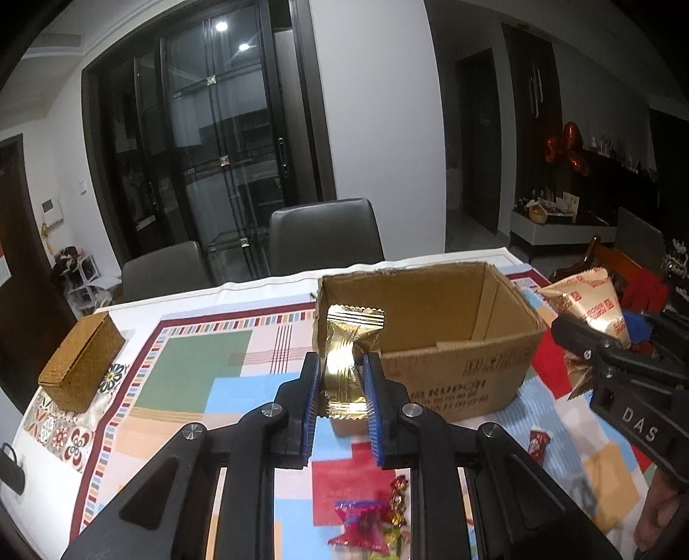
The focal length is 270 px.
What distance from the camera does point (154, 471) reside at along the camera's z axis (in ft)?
0.144

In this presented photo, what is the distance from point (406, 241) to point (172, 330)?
4.107ft

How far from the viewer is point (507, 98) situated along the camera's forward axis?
159.3 centimetres

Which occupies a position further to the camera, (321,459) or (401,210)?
(401,210)

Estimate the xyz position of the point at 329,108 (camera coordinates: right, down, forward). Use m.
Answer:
(-0.057, -0.882, 1.049)

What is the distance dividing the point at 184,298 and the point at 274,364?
0.431 metres

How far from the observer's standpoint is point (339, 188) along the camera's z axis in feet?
4.180

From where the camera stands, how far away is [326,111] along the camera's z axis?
1.055 m

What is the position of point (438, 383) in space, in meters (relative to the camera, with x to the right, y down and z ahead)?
(0.093, 0.087, 0.234)

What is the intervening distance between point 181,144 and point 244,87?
1.607ft

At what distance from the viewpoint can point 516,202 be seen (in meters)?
2.045

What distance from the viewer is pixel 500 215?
7.828 feet

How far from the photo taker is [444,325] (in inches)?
14.99

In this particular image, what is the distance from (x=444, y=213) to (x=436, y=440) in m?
1.499

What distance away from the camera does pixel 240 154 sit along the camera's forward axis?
124.0cm

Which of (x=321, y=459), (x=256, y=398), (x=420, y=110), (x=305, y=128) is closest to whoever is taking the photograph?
(x=321, y=459)

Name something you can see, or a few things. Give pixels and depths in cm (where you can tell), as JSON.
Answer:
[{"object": "woven box", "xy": [82, 362]}, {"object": "cardboard box", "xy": [431, 328], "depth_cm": 38.3}, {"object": "table", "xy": [181, 379], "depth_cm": 40.7}]

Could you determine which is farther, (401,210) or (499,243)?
(499,243)
